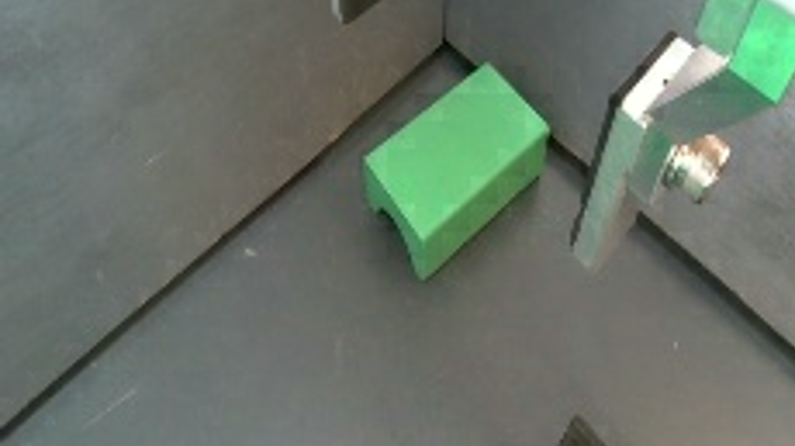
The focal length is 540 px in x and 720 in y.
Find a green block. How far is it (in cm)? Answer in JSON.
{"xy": [478, 146], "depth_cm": 32.5}
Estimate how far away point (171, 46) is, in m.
0.311
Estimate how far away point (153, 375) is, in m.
0.298
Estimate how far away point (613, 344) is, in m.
0.305
